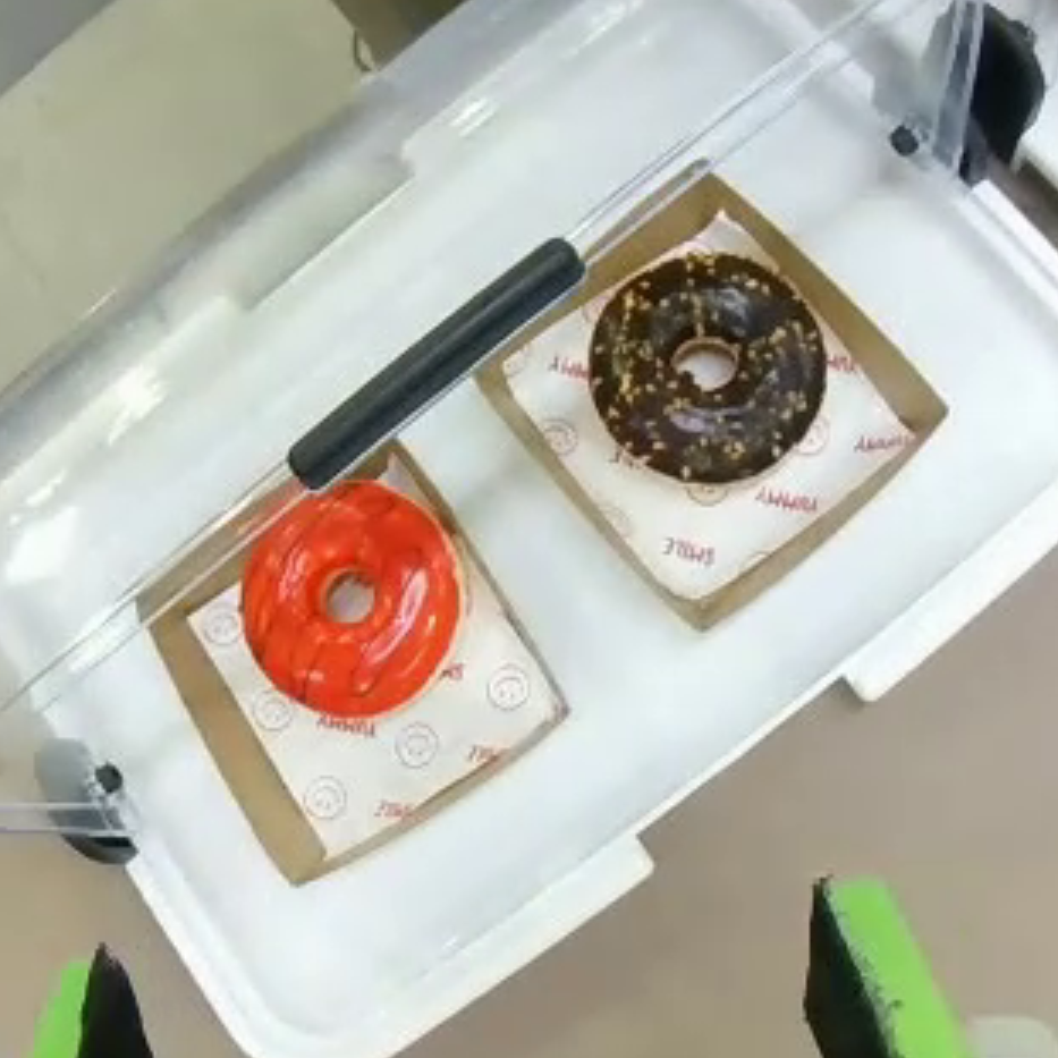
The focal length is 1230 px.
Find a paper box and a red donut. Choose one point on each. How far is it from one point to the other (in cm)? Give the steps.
Paper box: at (712, 546), depth ≈ 47.4 cm
Red donut: at (365, 535), depth ≈ 48.2 cm
Difference in the image plane ≈ 13.7 cm
Depth difference = 48.2 - 47.4 = 0.8 cm
Distance = √(difference in the image plane² + depth difference²) = √(13.7² + 0.8²) = 13.7 cm
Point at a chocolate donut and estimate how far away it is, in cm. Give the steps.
Location: (695, 304)
Opposite edges: (590, 370), (824, 370)
Apparent size = 824 - 590 = 234 px
Actual size ≈ 9.2 cm
Distance from the camera = focal length × actual size / apparent size = 1230 × 9.2 / 234 = 48.4 cm
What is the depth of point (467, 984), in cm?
45.8
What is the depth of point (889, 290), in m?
0.463
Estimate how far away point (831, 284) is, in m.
0.447
